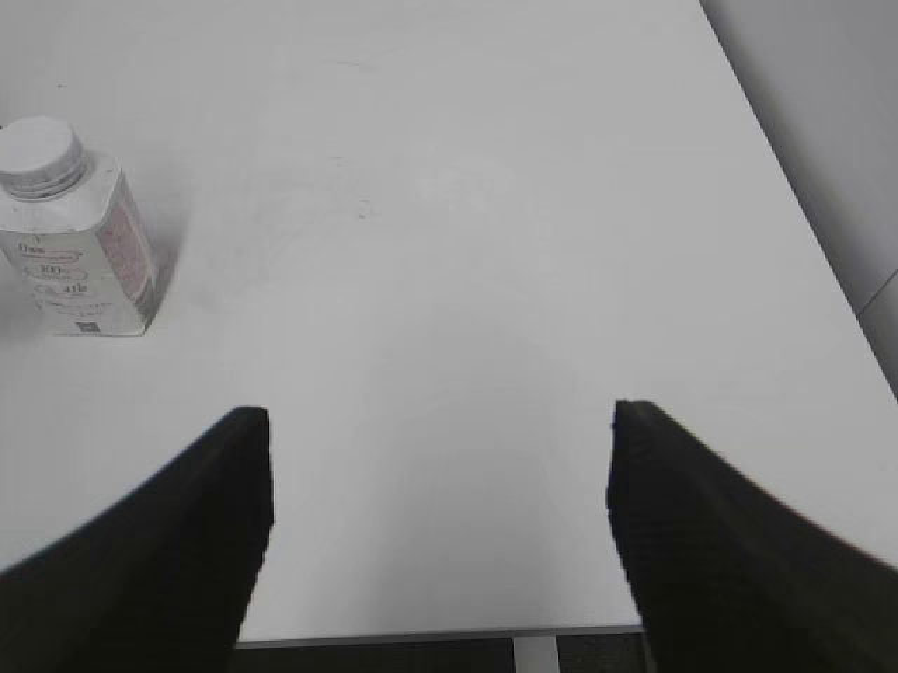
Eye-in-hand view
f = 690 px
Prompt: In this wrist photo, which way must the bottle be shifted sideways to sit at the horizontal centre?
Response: Right

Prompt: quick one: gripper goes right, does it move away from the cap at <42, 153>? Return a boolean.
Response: True

